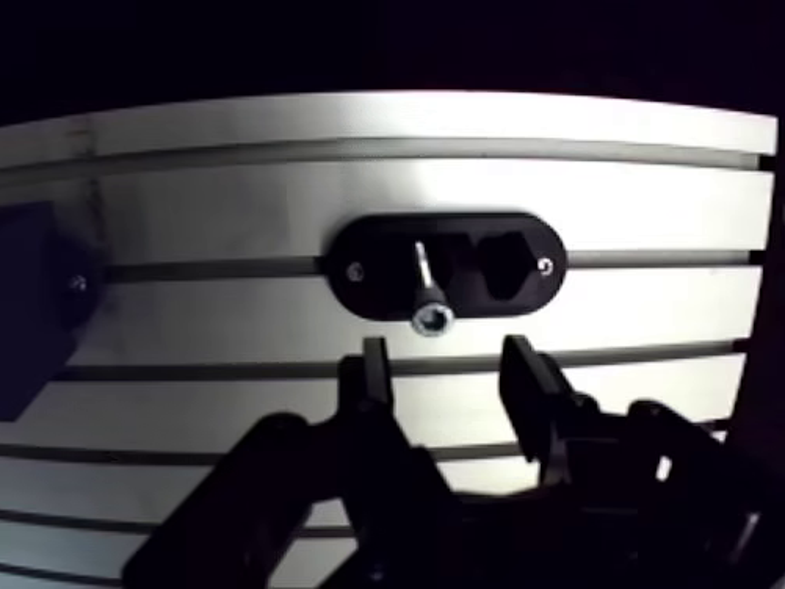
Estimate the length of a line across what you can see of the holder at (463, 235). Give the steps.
Actual size ≈ 10.7 cm
Opposite edges: (321, 268), (567, 263)
Size in the image = √((567 - 321)² + (268 - 263)²) = 246 px
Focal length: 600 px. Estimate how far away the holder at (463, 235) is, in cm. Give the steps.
Distance from the camera = focal length · actual size / size in the image = 600 · 10.7 / 246 = 26.1 cm
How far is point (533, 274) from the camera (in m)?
0.247
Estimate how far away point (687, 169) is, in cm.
24.5
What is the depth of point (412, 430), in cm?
28.9
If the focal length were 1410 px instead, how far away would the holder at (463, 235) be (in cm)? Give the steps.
Distance from the camera = focal length · actual size / size in the image = 1410 · 10.7 / 246 = 61.3 cm
